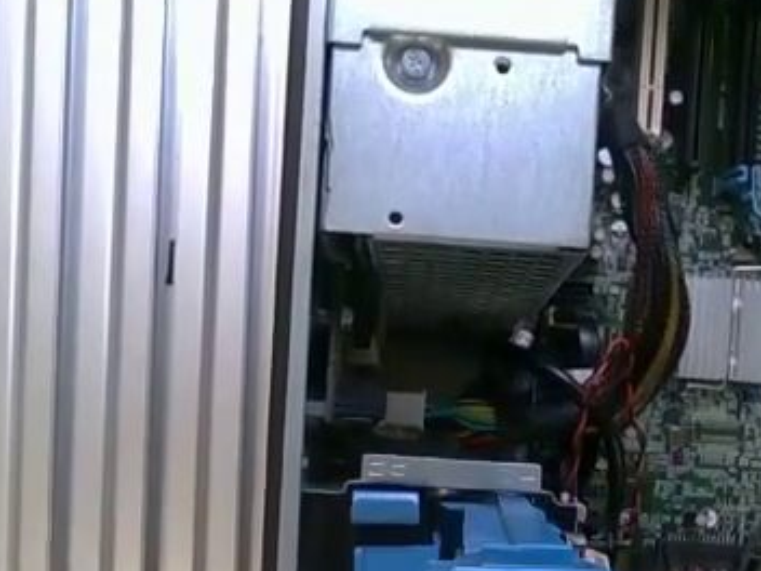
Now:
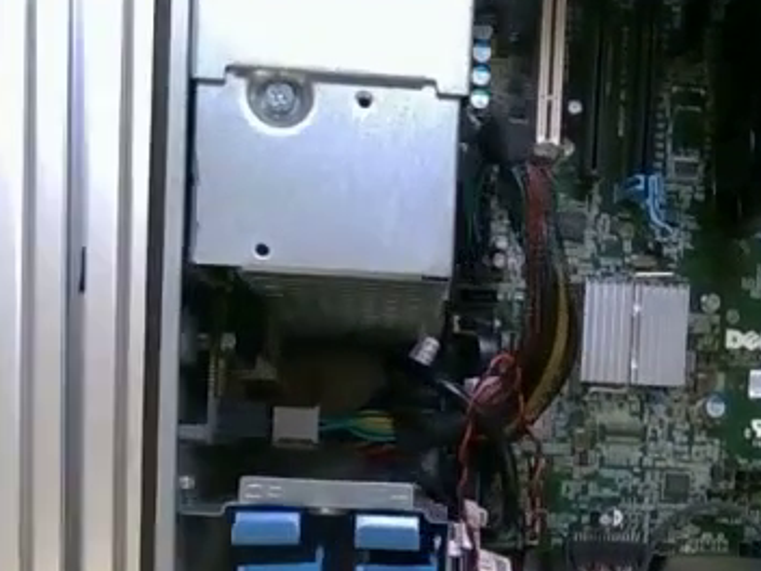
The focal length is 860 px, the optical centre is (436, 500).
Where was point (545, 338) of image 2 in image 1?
[657, 325]
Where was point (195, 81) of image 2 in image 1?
[332, 45]
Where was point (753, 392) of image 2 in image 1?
out of view
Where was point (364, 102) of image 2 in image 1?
[502, 68]
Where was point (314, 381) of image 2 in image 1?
[407, 373]
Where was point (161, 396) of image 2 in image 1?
[290, 368]
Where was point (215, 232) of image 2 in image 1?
[348, 199]
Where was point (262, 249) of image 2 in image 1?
[395, 217]
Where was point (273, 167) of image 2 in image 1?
[408, 134]
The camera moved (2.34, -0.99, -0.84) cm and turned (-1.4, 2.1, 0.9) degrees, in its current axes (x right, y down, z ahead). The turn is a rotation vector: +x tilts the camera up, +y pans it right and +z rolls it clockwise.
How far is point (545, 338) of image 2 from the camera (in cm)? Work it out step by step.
Same point in image 1: (657, 325)
Lens distortion: small
Corrected for the turn = (657, 325) rotated by (1.4, -2.1, -0.9) degrees = (622, 301)
Parallax in x = 622 - 545 = 77 px
Pixels from centre = 622 - 436 = 186 px
Depth = (focal length * move right - pixels from centre * move ahead) / parallax = (860 * 2.34 - 186 * (-0.84)) / 77 = (2012.4 - (-156.24)) / 77 = 2168.64 / 77 = 28.2 cm
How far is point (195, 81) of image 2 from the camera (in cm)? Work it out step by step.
Same point in image 1: (332, 45)
Lens distortion: small
Corrected for the turn = (332, 45) rotated by (1.4, -2.1, -0.9) degrees = (291, 17)
Parallax in x = 291 - 195 = 96 px
Pixels from centre = 291 - 436 = -145 px
Depth = (focal length * move right - pixels from centre * move ahead) / parallax = (860 * 2.34 - (-145) * (-0.84)) / 96 = (2012.4 - 121.8) / 96 = 1890.6 / 96 = 19.7 cm
